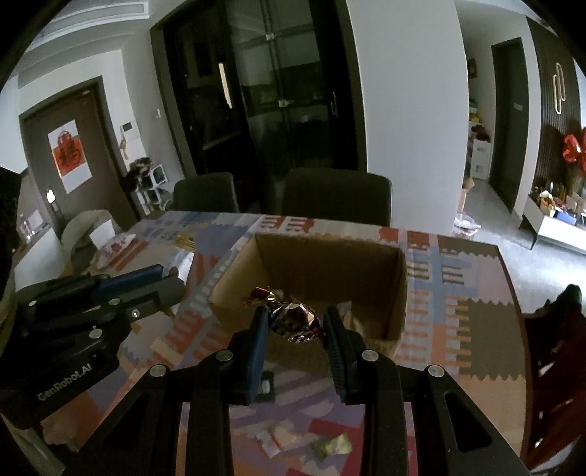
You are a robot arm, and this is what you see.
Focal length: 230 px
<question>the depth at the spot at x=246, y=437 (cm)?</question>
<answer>23.9 centimetres.</answer>
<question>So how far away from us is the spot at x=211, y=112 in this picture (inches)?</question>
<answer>60.9 inches.</answer>
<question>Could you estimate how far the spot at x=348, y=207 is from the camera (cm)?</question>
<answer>65.8 centimetres.</answer>
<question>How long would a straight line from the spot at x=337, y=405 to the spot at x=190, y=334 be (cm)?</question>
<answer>30.8 centimetres.</answer>
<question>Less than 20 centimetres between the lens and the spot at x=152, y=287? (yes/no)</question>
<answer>Yes.</answer>
